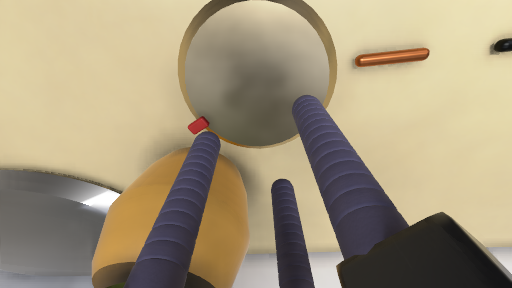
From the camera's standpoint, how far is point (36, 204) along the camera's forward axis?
0.393m

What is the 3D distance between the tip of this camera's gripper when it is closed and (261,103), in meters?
0.043

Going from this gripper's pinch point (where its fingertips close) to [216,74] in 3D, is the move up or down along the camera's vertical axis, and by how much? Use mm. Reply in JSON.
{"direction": "up", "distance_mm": 53}

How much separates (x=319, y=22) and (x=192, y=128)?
126 mm

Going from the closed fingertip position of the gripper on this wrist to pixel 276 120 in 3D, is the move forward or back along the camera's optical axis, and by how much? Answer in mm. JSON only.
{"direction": "forward", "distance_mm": 35}

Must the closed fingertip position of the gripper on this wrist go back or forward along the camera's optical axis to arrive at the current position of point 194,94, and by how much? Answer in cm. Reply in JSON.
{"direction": "forward", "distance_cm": 2.5}

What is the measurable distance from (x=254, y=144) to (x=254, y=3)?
0.354 feet

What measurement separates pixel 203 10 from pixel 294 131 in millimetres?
114

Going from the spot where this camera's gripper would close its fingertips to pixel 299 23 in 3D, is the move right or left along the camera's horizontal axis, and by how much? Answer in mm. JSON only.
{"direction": "right", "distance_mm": 23}

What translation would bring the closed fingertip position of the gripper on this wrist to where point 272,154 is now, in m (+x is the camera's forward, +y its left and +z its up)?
(0.226, -0.024, -0.019)

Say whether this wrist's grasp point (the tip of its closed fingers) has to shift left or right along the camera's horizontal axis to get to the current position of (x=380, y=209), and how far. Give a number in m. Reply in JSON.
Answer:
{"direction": "right", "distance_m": 0.023}

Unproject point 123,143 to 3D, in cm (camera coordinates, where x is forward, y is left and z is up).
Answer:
(36.4, 23.6, 0.1)

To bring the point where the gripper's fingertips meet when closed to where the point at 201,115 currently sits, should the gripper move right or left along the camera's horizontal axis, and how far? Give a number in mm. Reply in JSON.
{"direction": "left", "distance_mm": 53}

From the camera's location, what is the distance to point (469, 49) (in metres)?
0.265

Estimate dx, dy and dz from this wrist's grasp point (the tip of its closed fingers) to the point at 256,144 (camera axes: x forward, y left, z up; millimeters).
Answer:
(49, 5, 0)

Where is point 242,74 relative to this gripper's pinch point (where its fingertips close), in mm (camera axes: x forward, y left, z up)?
(15, 16, 53)

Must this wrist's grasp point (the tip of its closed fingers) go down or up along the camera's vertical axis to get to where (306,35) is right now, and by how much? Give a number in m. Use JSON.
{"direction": "up", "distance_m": 0.075}

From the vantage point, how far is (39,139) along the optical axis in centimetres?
36.6

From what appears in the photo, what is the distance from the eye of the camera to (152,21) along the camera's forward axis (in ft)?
0.852

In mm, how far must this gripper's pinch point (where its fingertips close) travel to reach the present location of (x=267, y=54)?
65
